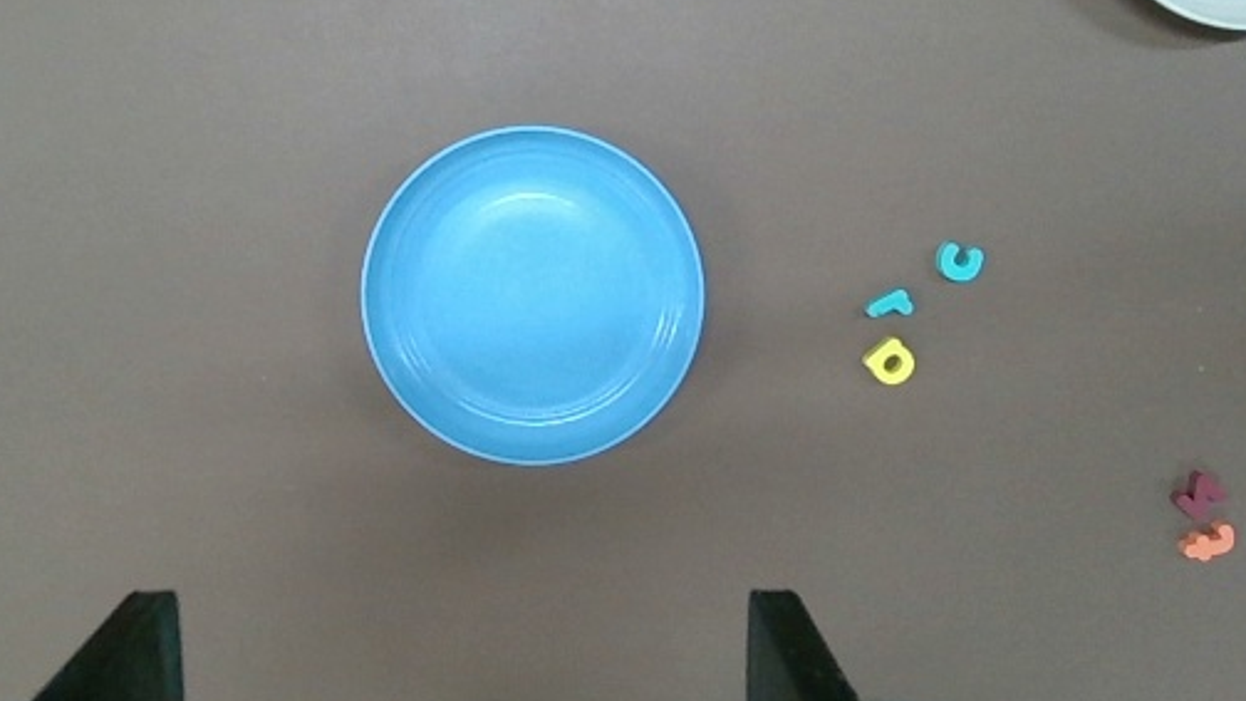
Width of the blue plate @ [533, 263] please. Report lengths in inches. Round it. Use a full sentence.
The real width of the blue plate @ [533, 263] is roughly 8in.
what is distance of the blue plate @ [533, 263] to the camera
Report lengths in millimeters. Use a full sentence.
From the viewpoint of this photo, the blue plate @ [533, 263] is 568mm away.
